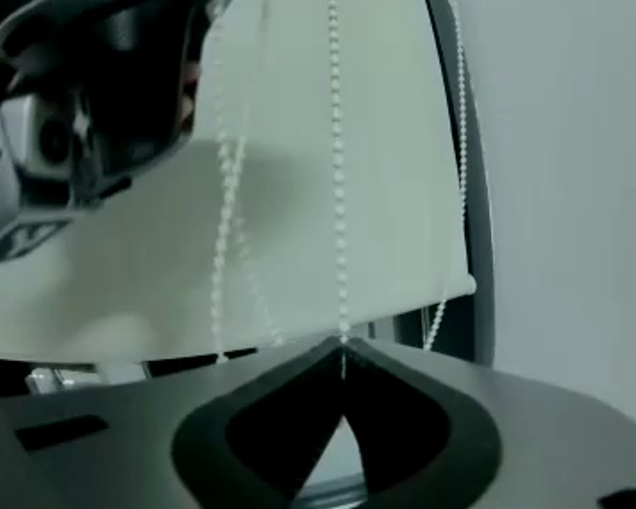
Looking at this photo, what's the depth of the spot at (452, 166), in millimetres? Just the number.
270
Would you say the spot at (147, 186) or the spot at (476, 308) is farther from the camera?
spot at (476, 308)
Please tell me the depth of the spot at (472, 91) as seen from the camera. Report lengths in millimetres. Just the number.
234
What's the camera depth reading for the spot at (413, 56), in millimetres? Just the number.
244
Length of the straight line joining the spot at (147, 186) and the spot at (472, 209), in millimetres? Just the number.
338
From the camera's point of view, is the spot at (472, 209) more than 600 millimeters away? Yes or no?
no
